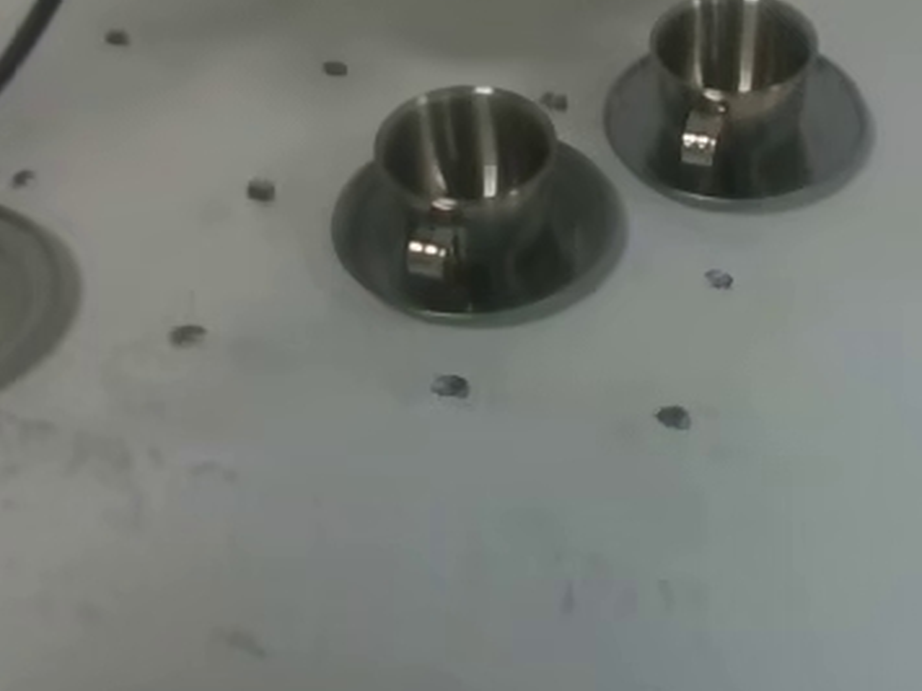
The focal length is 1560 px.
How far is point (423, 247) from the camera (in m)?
0.491
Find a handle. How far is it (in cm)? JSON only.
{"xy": [697, 146], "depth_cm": 53.1}
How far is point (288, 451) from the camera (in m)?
0.464
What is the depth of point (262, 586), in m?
0.432
